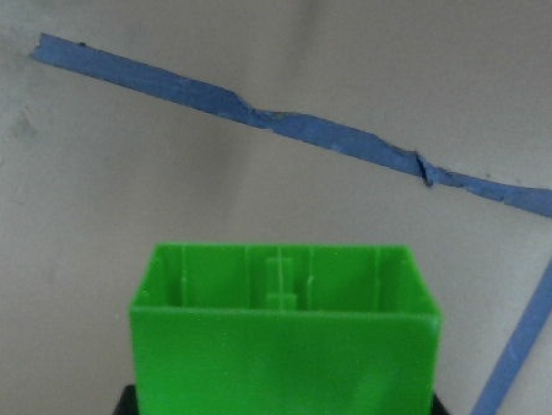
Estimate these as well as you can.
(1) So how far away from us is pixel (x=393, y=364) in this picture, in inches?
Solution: 4.6 in.
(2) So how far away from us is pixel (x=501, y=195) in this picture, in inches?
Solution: 8.6 in.
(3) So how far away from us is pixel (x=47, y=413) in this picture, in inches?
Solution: 9.7 in.
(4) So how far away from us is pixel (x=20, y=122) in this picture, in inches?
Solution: 8.2 in.
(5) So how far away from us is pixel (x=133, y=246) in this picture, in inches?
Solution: 8.8 in.
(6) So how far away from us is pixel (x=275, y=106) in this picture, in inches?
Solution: 8.1 in.
